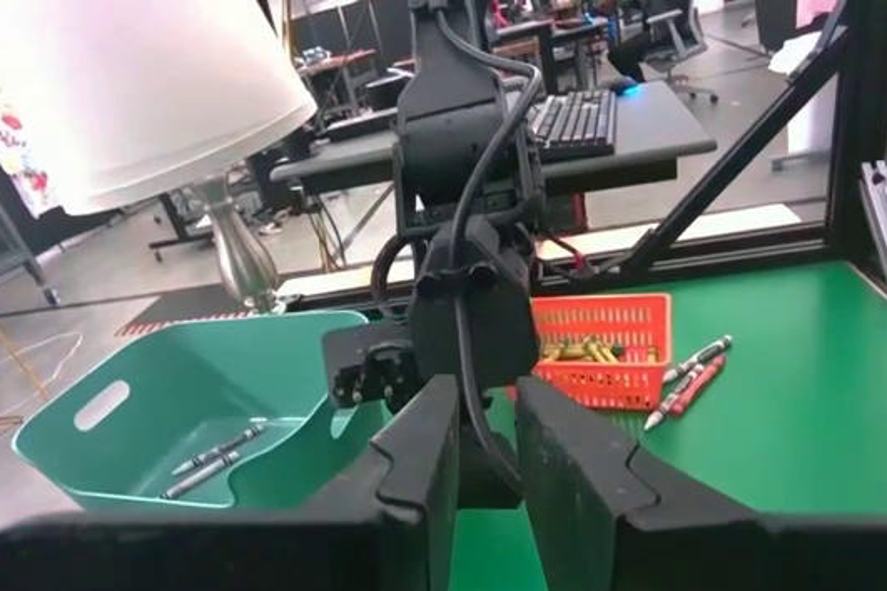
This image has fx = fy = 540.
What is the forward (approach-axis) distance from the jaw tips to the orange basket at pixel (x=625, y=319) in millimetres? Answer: around 387mm
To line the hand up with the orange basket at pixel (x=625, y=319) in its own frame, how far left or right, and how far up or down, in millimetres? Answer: right 167mm, down 134mm
